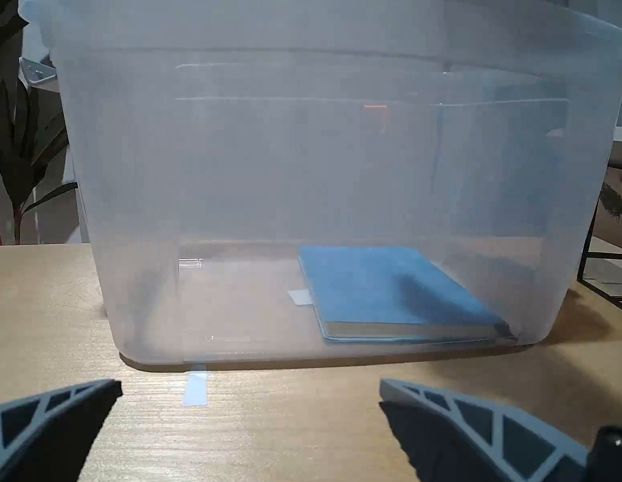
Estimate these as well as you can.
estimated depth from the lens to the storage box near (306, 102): 0.208 meters
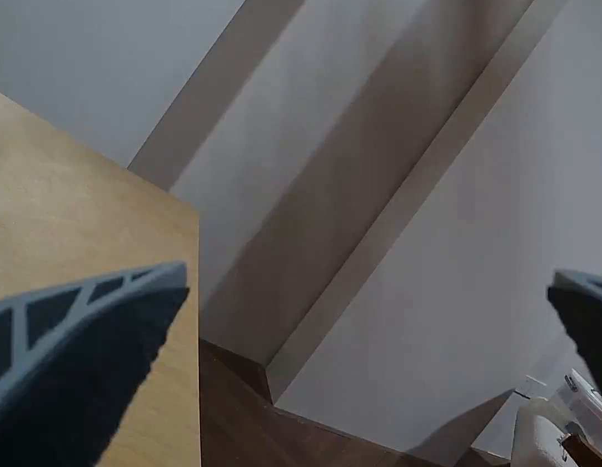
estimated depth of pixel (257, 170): 1.710 meters
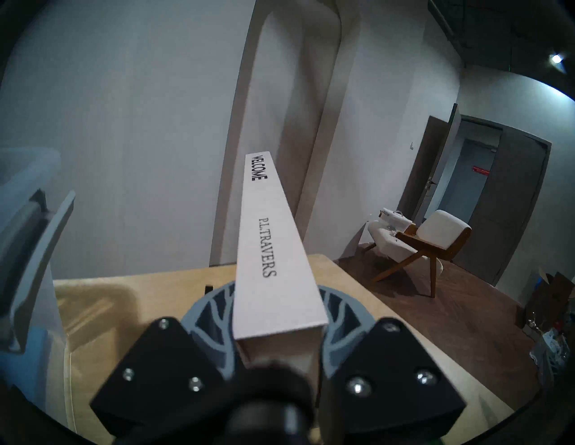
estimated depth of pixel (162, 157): 1.024 meters
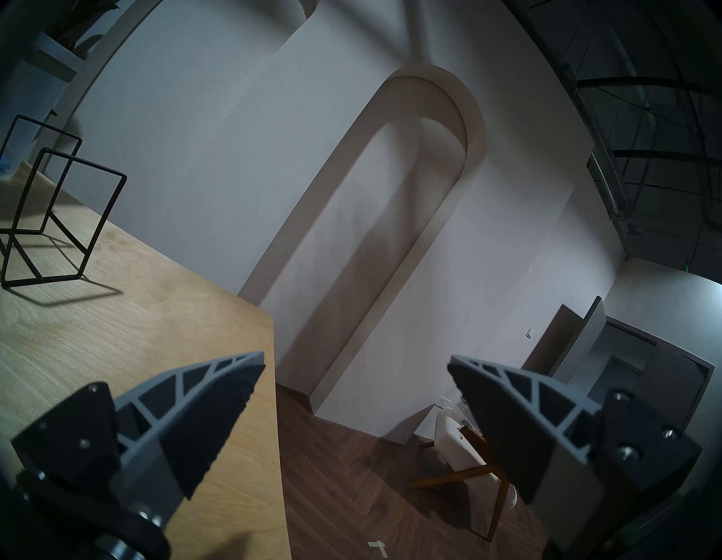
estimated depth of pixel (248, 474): 0.222 meters
